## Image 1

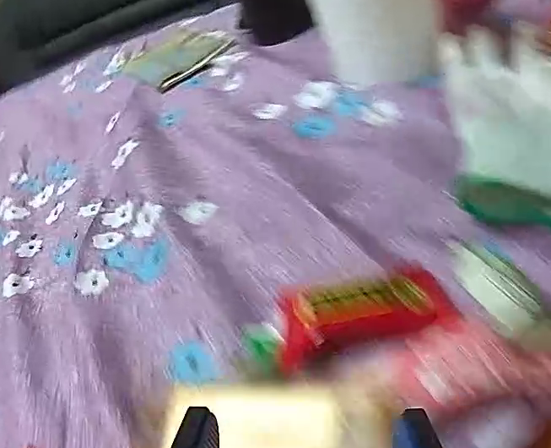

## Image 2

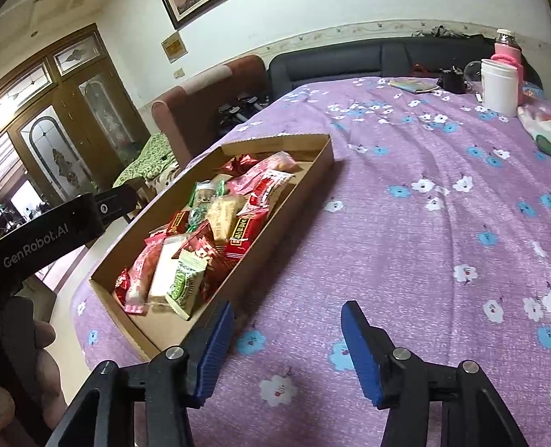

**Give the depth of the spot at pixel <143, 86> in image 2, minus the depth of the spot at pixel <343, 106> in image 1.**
216.9 cm

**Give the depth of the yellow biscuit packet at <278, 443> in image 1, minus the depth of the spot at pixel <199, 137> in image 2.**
-124.1 cm

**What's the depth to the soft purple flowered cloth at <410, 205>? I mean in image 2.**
roughly 21.3 cm

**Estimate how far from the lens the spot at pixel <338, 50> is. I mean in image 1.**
roughly 32.0 cm

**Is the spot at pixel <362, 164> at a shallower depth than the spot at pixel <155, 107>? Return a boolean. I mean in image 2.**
true

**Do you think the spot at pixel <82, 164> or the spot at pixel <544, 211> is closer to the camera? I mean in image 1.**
the spot at pixel <544, 211>

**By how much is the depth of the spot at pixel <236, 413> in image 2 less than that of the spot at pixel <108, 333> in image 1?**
11.8 cm

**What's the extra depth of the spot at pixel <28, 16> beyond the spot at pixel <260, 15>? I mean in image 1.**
roughly 97.8 cm

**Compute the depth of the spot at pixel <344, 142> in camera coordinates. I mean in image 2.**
roughly 33.7 cm

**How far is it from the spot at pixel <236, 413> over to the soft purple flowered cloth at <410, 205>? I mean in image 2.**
roughly 23.1 cm

